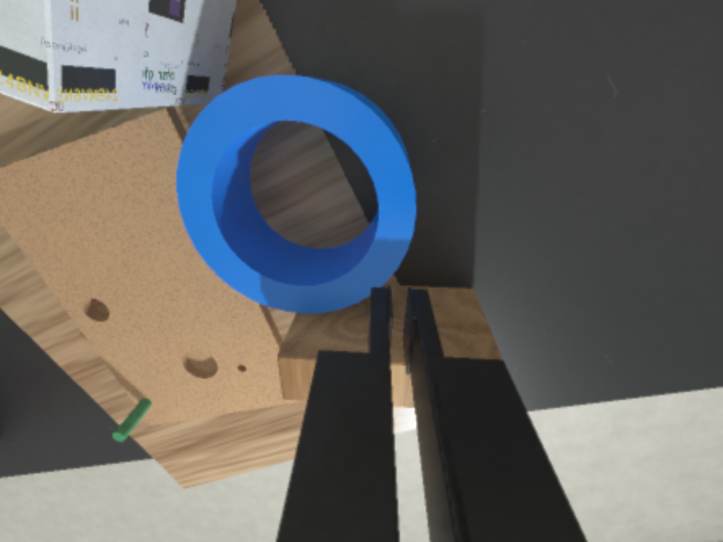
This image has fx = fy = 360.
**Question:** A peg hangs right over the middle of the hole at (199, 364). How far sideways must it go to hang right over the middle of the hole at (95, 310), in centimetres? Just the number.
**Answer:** 7.8

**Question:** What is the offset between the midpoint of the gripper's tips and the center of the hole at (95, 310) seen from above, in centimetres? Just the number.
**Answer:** 21.2

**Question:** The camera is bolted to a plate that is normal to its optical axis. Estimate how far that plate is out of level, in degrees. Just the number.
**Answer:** 27

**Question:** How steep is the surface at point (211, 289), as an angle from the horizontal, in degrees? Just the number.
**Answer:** 0

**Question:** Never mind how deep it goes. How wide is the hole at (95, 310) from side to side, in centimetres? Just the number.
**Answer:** 1.9

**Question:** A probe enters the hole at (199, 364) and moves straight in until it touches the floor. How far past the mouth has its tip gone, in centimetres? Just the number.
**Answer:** 0.8

